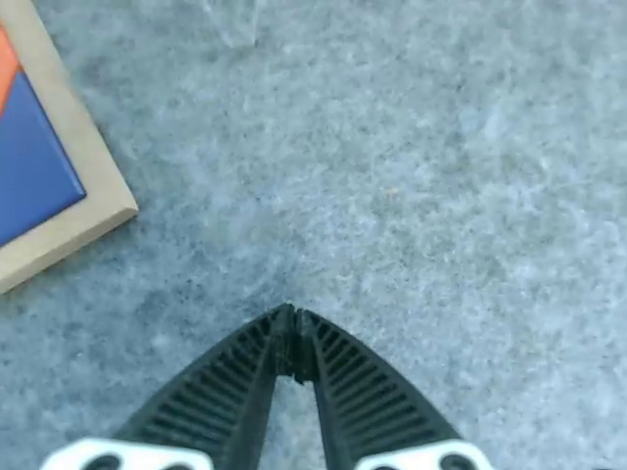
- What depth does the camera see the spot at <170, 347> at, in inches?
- 5.3 inches
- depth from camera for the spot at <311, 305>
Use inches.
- 5.2 inches
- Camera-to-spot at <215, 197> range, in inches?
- 5.5 inches
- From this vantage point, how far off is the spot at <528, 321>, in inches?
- 5.1 inches
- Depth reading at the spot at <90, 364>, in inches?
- 5.3 inches
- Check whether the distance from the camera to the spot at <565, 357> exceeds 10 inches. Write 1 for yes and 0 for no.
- 0
